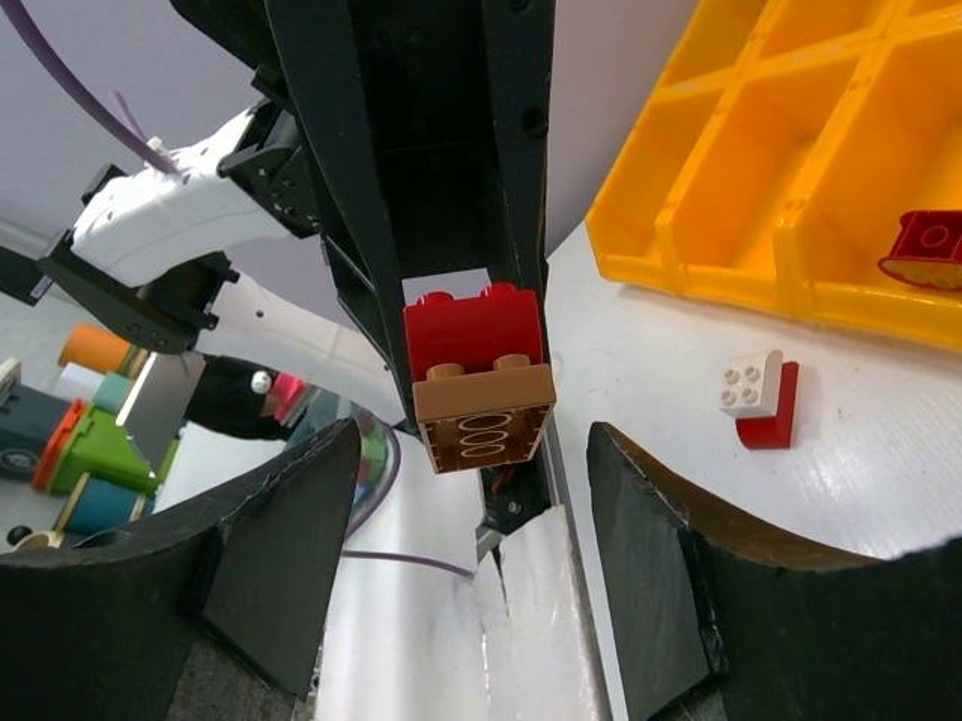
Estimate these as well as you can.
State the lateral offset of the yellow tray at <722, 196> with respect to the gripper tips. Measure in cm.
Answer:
right: 19.2
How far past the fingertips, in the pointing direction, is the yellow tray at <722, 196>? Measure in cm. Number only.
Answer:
33.3
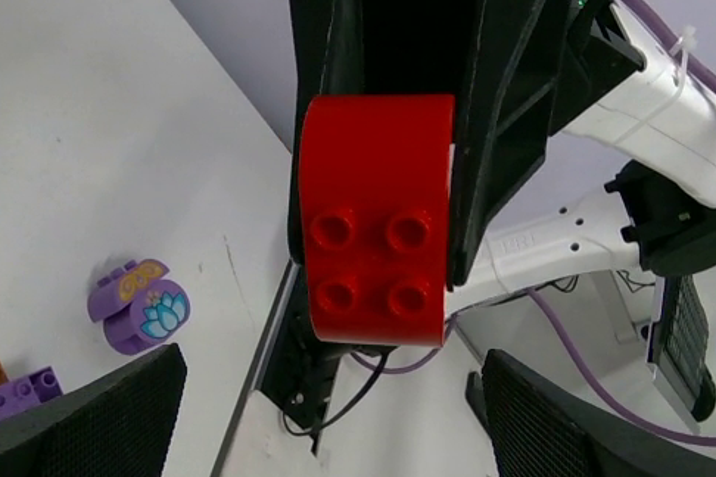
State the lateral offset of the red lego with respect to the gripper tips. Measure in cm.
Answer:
right: 1.1
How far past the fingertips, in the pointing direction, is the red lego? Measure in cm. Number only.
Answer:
0.6
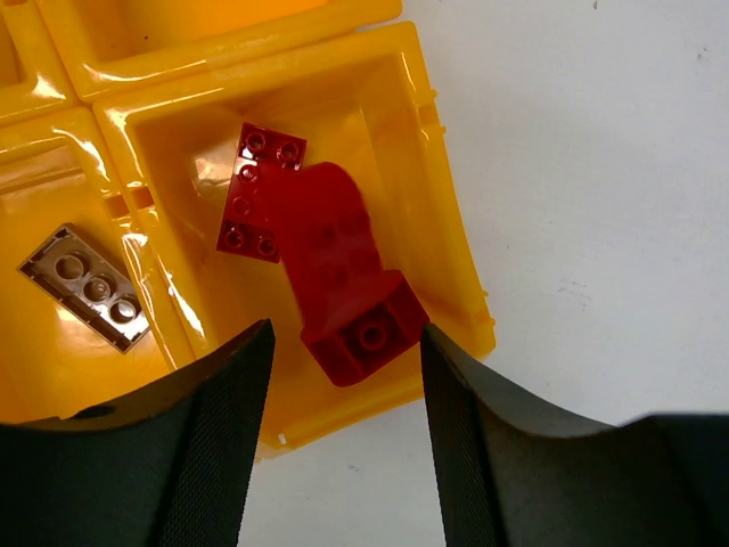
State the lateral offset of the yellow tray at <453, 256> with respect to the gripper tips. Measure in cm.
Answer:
right: 4.4
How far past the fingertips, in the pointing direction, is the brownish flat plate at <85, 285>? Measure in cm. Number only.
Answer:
5.2
